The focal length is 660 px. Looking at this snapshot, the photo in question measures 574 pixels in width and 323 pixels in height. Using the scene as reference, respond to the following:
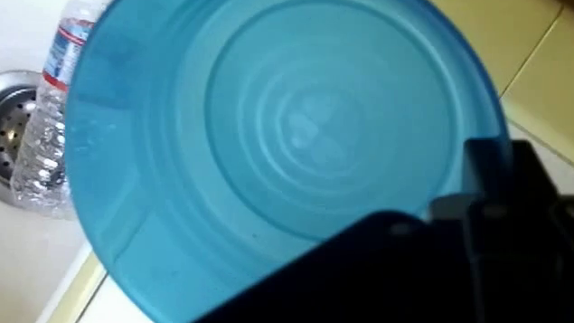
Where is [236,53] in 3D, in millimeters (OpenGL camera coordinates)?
(-14, 31, -194)

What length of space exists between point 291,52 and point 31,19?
39.9 cm

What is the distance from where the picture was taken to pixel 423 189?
0.640ft

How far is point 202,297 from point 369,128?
71 millimetres

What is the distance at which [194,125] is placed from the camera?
0.204 meters

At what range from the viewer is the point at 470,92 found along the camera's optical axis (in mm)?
177

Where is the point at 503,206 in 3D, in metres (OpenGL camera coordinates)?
(0.042, -0.009, -0.126)

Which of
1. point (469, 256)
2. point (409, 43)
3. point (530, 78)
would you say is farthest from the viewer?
point (530, 78)

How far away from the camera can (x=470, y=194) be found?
0.145 meters

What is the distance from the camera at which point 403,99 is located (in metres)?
0.189

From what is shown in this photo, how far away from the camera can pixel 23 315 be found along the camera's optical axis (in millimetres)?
574

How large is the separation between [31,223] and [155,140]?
1.309 ft

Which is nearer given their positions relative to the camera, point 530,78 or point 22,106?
point 530,78

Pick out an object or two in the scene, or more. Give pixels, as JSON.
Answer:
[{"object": "plastic bottle", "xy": [61, 84]}]

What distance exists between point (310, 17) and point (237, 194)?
0.059 metres

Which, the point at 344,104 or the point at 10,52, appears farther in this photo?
the point at 10,52

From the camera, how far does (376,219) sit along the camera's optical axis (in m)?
0.122

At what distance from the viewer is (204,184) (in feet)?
0.685
